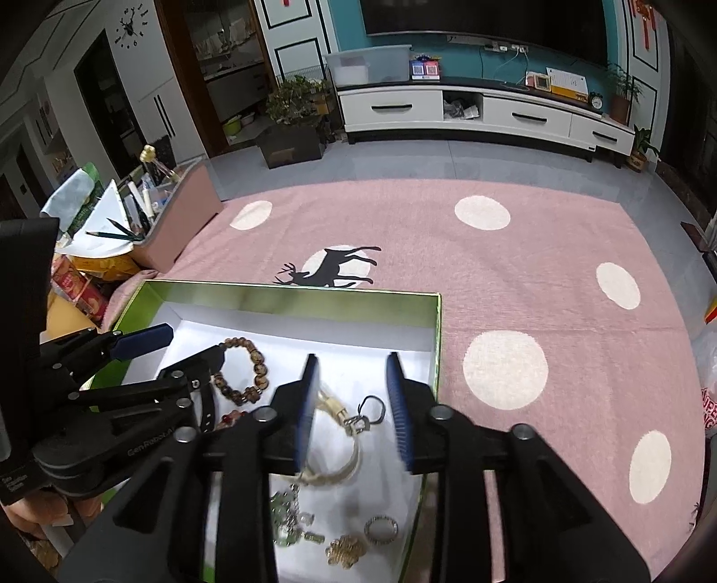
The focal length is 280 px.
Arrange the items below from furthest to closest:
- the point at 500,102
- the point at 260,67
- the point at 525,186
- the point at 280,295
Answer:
the point at 260,67, the point at 500,102, the point at 525,186, the point at 280,295

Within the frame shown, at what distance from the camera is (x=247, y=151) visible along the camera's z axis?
2027mm

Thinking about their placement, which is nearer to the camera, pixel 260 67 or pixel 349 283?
pixel 349 283

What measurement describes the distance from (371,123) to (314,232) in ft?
4.803

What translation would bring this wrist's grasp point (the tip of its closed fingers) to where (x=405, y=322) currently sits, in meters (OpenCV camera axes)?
(0.032, -0.016, 0.050)

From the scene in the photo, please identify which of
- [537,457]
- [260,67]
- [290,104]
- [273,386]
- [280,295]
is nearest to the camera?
[537,457]

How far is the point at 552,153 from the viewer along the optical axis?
1281 millimetres

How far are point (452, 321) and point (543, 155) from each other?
1.746 metres

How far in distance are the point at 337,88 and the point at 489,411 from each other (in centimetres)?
172.8

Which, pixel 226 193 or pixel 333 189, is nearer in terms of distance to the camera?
pixel 333 189

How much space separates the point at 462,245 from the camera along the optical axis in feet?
0.912

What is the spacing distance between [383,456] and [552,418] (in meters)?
0.131

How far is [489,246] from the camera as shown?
0.270 m

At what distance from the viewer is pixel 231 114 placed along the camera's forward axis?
242.6 centimetres

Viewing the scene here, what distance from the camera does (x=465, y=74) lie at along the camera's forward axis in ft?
4.192

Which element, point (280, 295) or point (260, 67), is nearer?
point (280, 295)

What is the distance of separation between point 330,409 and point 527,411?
146 mm

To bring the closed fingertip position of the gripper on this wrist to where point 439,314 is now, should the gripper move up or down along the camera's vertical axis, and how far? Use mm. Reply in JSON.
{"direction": "up", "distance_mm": 24}

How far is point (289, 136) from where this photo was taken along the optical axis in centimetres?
143.2

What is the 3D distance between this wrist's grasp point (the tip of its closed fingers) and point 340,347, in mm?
95

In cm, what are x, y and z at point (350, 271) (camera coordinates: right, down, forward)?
(-0.5, -1.9, 28.2)

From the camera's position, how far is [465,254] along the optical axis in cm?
26.9

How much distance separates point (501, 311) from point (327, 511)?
21.2 centimetres

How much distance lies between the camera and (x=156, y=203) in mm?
338

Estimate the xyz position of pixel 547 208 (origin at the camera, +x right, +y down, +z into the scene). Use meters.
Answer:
(0.261, -0.111, 0.295)

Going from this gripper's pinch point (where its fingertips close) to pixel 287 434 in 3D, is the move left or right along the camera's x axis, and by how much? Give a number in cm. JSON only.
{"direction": "left", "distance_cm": 2.1}

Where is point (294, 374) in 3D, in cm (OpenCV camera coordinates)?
(-4.9, 6.8, 21.5)
